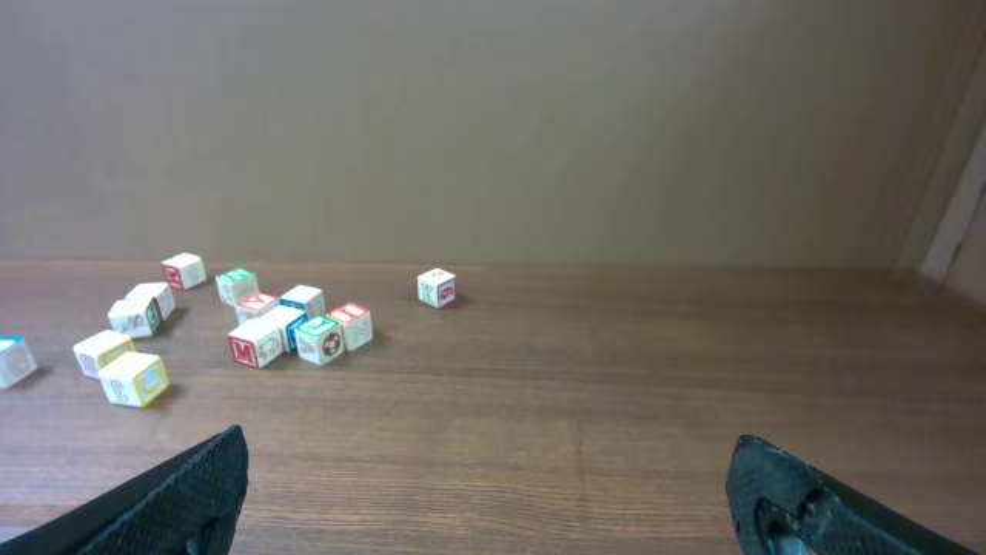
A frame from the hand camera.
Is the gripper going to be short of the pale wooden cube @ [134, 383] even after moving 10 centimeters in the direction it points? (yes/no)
Yes.
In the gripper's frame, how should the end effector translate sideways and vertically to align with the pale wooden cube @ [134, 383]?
27.0 centimeters left and 15.9 centimeters down.
